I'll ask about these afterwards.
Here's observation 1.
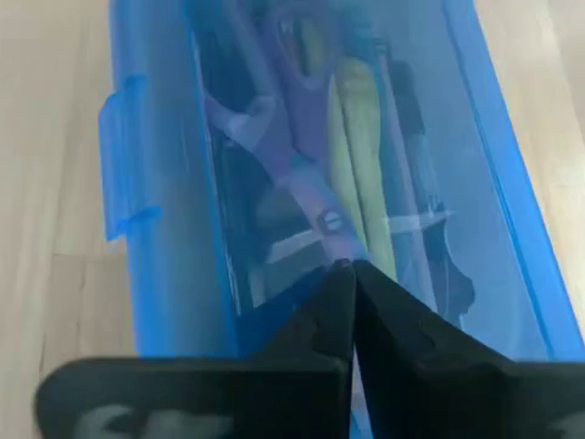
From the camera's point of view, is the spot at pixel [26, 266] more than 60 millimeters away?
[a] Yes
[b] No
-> [a]
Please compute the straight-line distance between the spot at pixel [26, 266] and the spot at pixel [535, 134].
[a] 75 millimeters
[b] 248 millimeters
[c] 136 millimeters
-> [b]
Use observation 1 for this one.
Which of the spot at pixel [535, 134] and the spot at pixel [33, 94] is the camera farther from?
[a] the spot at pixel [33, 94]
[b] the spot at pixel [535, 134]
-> [b]
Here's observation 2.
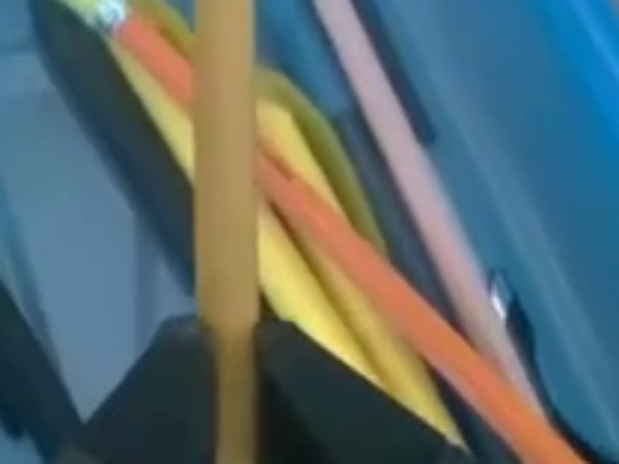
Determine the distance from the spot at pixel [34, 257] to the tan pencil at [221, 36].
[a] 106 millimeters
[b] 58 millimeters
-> [a]
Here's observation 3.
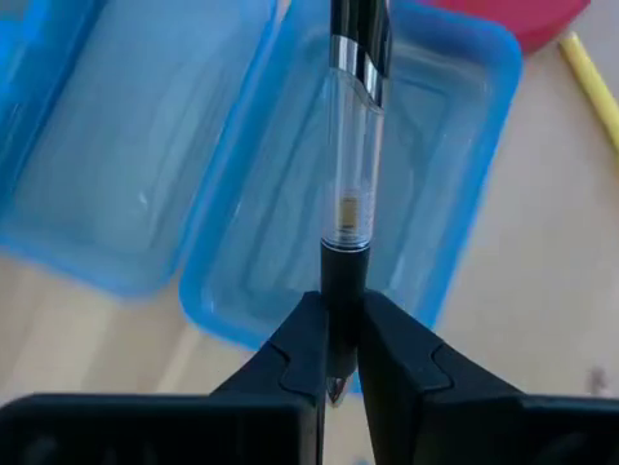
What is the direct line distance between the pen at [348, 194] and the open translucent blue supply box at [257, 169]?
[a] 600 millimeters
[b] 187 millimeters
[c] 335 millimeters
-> [b]
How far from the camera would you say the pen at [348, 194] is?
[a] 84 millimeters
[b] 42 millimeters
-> [a]
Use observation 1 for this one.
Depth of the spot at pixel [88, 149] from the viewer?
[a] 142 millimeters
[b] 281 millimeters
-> [a]
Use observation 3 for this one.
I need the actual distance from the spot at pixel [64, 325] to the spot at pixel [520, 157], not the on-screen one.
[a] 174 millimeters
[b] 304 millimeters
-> [b]
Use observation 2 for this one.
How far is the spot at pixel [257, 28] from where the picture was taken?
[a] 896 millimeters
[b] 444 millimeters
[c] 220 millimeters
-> [c]
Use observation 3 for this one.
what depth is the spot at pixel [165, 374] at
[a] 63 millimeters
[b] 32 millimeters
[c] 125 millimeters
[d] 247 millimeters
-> [d]
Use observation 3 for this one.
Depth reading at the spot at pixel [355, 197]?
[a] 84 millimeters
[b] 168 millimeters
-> [a]
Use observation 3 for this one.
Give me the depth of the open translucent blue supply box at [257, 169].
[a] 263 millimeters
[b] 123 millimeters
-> [a]
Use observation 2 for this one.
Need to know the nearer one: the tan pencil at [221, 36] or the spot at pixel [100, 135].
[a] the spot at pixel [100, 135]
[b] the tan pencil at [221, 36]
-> [b]
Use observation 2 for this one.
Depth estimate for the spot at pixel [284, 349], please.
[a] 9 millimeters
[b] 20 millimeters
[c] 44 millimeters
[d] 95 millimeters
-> [d]
